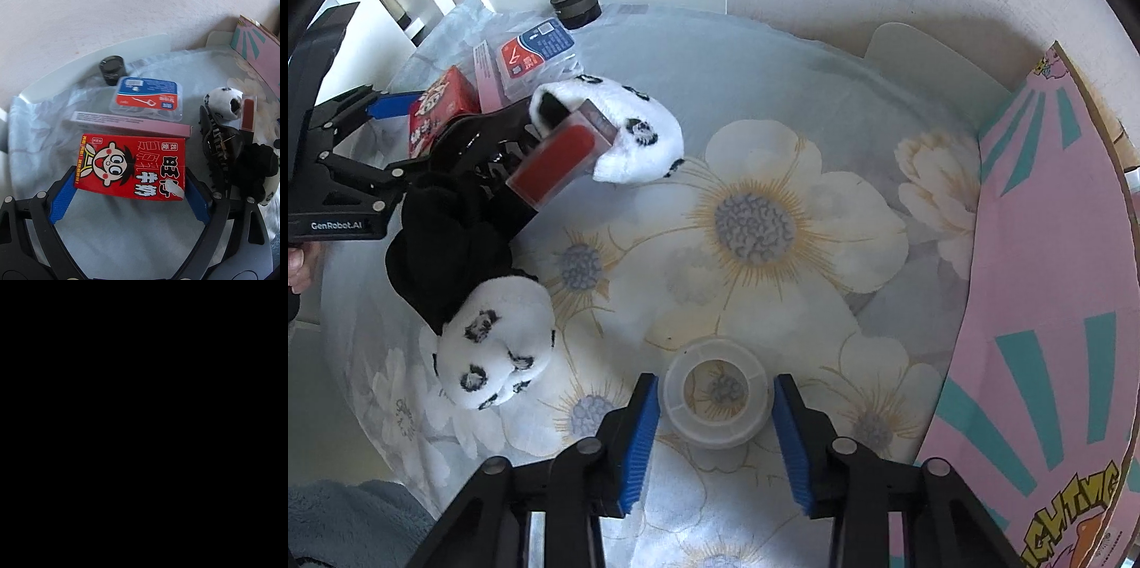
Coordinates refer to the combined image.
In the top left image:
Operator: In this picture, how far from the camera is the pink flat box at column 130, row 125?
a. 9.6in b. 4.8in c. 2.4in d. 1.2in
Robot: b
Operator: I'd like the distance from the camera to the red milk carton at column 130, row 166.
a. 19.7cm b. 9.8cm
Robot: b
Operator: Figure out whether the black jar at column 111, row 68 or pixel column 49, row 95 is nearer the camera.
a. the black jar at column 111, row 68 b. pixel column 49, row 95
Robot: a
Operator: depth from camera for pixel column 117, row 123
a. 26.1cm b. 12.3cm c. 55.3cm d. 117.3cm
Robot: b
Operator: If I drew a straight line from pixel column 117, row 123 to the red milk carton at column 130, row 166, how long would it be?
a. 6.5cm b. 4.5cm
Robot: b
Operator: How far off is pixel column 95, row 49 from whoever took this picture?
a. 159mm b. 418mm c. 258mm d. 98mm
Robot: a
